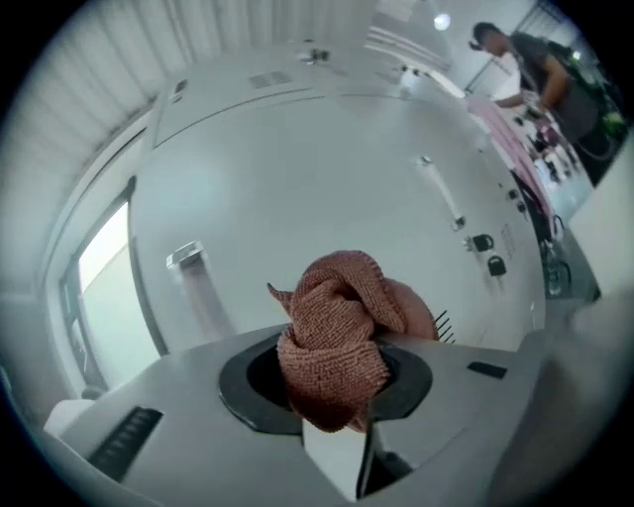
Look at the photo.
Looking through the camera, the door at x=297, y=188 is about 12.8 centimeters away.
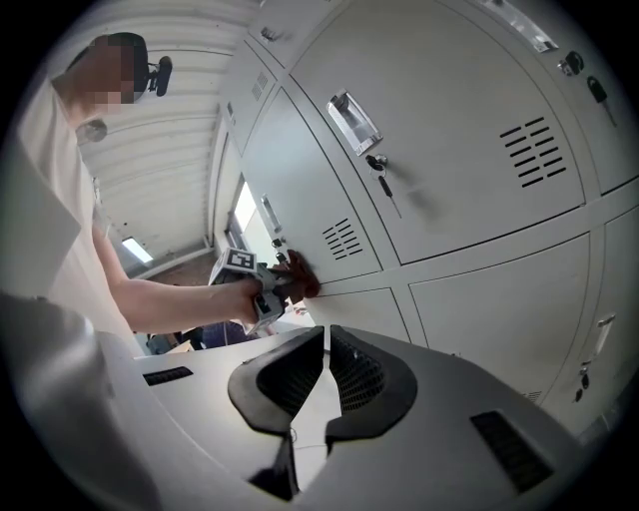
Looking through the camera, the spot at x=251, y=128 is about 31.6 centimeters away.
